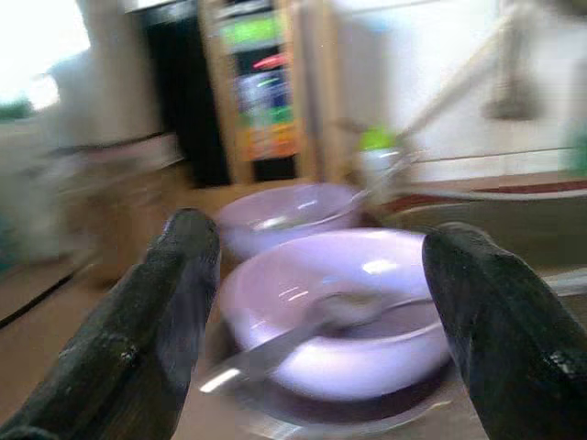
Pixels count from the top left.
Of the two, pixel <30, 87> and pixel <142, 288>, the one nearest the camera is pixel <142, 288>.
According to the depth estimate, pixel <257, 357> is 184 mm from the camera.
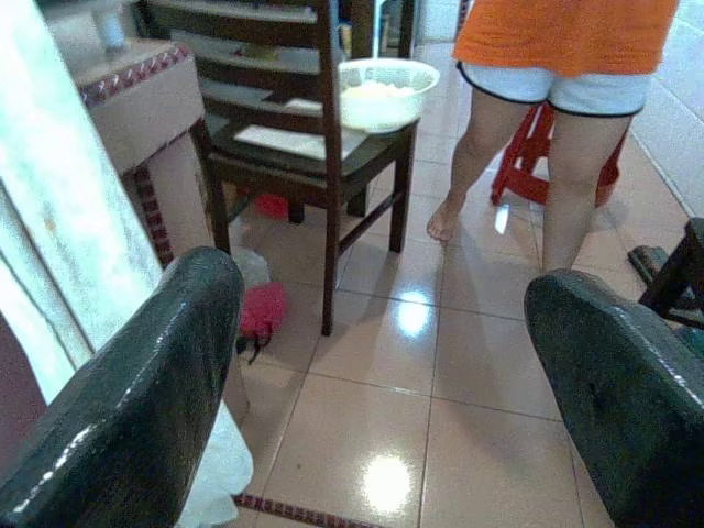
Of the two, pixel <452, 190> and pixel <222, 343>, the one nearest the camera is pixel <222, 343>.
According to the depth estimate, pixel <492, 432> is 920 mm from the camera.
